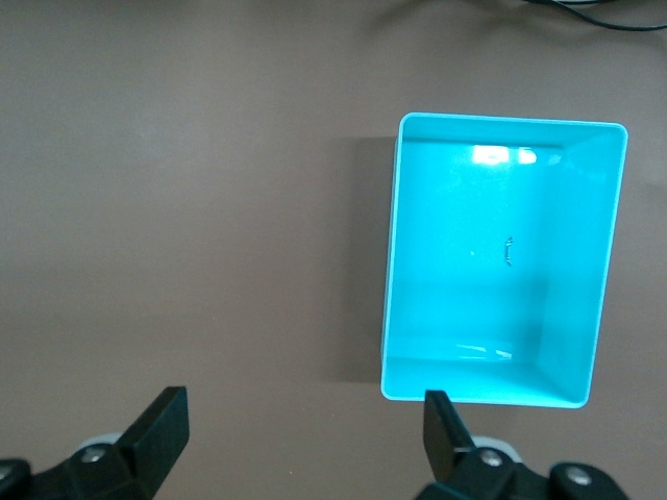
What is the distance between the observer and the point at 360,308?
0.551 metres

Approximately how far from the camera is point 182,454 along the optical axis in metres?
0.583

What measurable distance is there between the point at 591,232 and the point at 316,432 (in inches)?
17.42

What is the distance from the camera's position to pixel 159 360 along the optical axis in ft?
1.851

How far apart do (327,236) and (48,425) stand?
0.490 meters

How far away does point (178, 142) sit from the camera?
0.524m

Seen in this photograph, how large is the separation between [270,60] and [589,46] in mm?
402

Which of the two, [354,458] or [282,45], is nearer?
[282,45]

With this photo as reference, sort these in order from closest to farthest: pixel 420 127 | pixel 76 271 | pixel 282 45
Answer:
pixel 420 127 < pixel 282 45 < pixel 76 271

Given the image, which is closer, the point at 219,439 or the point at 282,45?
the point at 282,45

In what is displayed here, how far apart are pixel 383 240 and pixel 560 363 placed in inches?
10.63

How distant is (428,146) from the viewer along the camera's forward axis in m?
0.520

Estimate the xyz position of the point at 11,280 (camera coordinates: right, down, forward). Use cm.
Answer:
(-44.7, 4.0, 55.1)

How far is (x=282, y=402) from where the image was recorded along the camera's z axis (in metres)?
0.570

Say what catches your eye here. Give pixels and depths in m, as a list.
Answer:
- bin [489, 302]: 0.546 m

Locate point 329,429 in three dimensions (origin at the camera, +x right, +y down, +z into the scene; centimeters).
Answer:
(-0.9, 25.5, 57.5)

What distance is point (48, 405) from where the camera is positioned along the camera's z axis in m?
0.575

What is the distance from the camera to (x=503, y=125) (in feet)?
1.438
